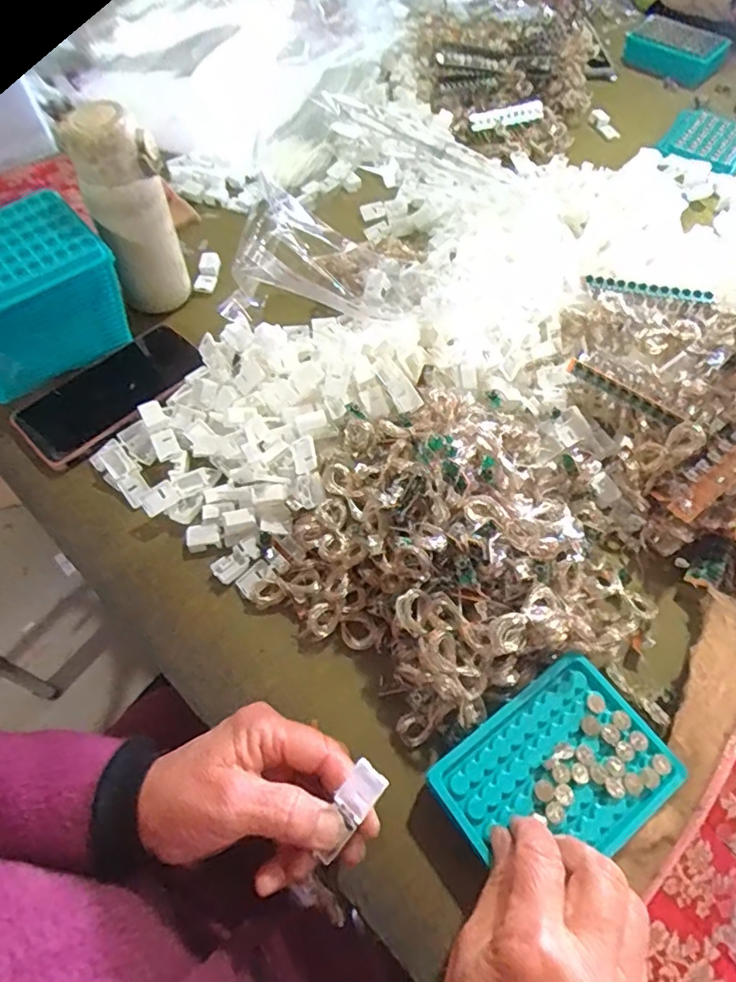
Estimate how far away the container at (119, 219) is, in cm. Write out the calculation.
Edge pixels: (89, 102), (179, 308)
Actual size ≈ 20.0 cm
Size in pixels = √((179 − 89)² + (308 − 102)²) = 225 px
Focal length ≈ 570 px
Distance from the camera = focal length × actual size ÷ size in pixels = 570 × 20.0 ÷ 225 = 50.7 cm
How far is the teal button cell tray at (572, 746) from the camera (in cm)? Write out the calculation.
Edge pixels: (475, 853), (639, 715)
Actual size ≈ 13.1 cm
Size in pixels = √((639 − 475)² + (853 − 715)²) = 214 px
Distance from the camera = focal length × actual size ÷ size in pixels = 570 × 13.1 ÷ 214 = 34.9 cm
